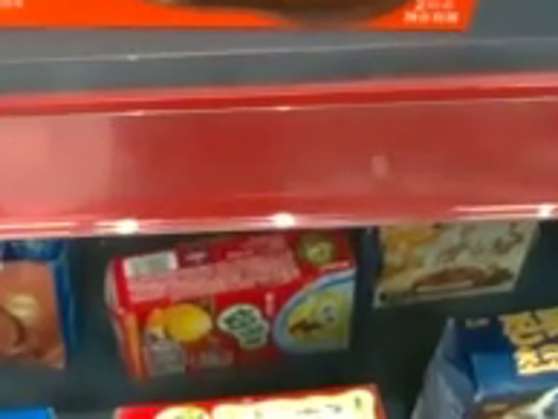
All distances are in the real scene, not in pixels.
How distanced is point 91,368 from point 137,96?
36.8 cm

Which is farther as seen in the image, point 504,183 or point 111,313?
point 111,313

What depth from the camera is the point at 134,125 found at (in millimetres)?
216

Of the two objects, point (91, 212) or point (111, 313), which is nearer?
point (91, 212)

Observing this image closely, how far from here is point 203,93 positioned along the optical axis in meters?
0.217

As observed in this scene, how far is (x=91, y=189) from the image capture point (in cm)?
22.2

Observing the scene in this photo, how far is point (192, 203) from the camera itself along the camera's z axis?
0.744 ft

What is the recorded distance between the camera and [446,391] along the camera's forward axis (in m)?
0.451

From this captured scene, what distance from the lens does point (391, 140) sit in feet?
0.734

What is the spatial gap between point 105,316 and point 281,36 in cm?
36.8

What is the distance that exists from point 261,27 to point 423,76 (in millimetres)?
40

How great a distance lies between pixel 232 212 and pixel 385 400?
347 millimetres

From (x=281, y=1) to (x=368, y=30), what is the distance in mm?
22

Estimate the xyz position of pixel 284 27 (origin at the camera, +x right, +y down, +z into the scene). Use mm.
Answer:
(1, -43, 227)

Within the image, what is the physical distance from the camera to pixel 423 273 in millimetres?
577

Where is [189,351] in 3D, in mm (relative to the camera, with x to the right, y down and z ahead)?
(-51, 80, 541)

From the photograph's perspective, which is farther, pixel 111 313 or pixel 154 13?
pixel 111 313

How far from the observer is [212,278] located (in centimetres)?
51.2

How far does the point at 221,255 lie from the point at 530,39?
0.304 meters

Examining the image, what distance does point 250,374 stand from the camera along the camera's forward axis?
561 millimetres

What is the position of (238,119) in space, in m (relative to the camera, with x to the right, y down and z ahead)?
(-0.009, -0.021, 0.218)
